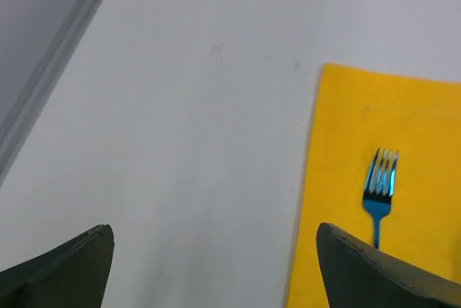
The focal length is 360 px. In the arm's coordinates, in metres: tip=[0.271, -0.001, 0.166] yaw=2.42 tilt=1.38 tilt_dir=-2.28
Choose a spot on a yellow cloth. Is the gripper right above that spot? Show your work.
Yellow cloth: pixel (439, 228)
Spot straight below the gripper: (221, 304)
Error right in the image ~ 0.183 m
Error up in the image ~ 0.060 m
Image right, in the arm's axes = (cos(yaw), sin(yaw)) = (cos(2.42), sin(2.42)) = (-0.751, 0.661)
Image up, in the arm's axes = (-sin(yaw), cos(yaw)) = (-0.661, -0.751)
Move = error right * image right + error up * image up = 0.183 * (-0.751, 0.661) + 0.060 * (-0.661, -0.751) = (-0.177, 0.076) m
New position = tip + move = (0.271, -0.001) + (-0.177, 0.076) = (0.094, 0.075) m
Length of the move = sqrt((-0.177)**2 + 0.076**2) = 0.193 m
Lined up (within 0.02 m)? 0.193 >= 0.02, so no
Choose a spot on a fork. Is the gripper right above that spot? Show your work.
Fork: pixel (379, 189)
Spot straight below the gripper: (221, 304)
Error right in the image ~ 0.140 m
Error up in the image ~ 0.095 m
Image right, in the arm's axes = (cos(yaw), sin(yaw)) = (cos(2.42), sin(2.42)) = (-0.751, 0.661)
Image up, in the arm's axes = (-sin(yaw), cos(yaw)) = (-0.661, -0.751)
Move = error right * image right + error up * image up = 0.140 * (-0.751, 0.661) + 0.095 * (-0.661, -0.751) = (-0.168, 0.021) m
New position = tip + move = (0.271, -0.001) + (-0.168, 0.021) = (0.103, 0.020) m
Length of the move = sqrt((-0.168)**2 + 0.021**2) = 0.169 m
Lined up (within 0.02 m)? 0.169 >= 0.02, so no
